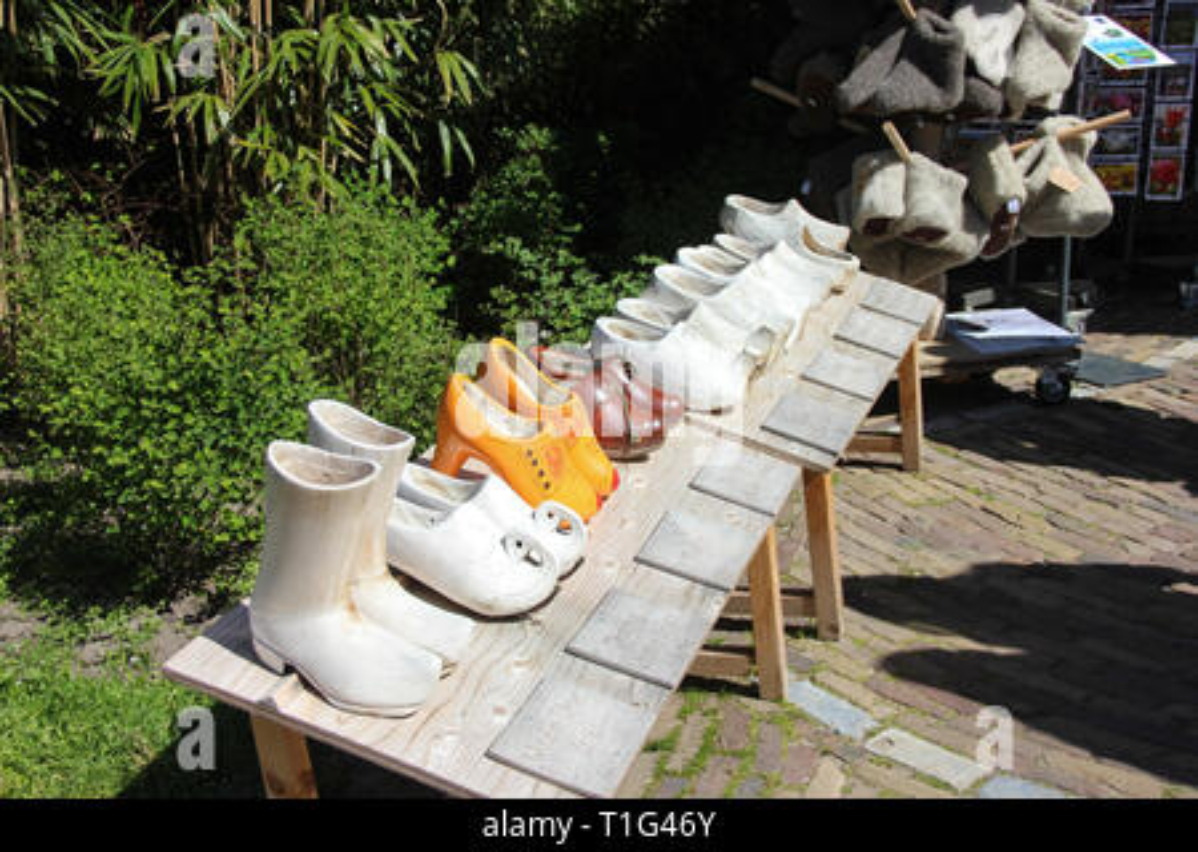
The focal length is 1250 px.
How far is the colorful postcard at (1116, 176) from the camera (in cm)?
712.9
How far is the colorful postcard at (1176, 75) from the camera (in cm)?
716.0
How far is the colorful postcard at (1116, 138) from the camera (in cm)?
717.8
